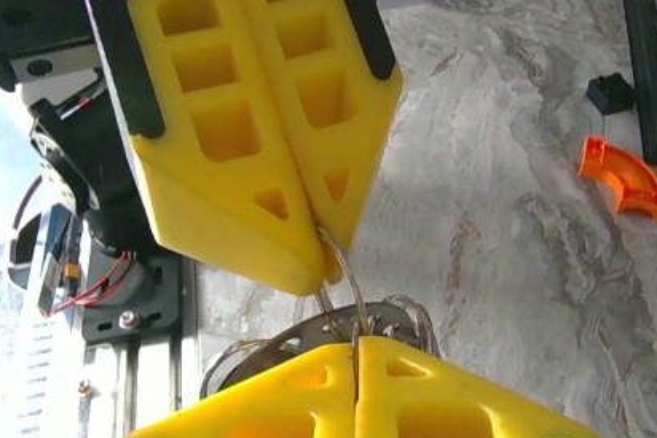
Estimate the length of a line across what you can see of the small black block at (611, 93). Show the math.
True span ≈ 4.0 cm
Edge pixels: (589, 99), (633, 88)
Span in the image = √((633 − 589)² + (99 − 88)²) = 45 px
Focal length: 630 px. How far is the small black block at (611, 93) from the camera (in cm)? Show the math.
Depth = focal length × true span / span in the image = 630 × 4.0 / 45 = 56.0 cm
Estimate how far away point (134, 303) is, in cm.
45.1
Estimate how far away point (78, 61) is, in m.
0.157
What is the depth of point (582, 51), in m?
0.646
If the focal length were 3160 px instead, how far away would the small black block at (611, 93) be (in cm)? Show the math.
Depth = focal length × true span / span in the image = 3160 × 4.0 / 45 = 280.9 cm
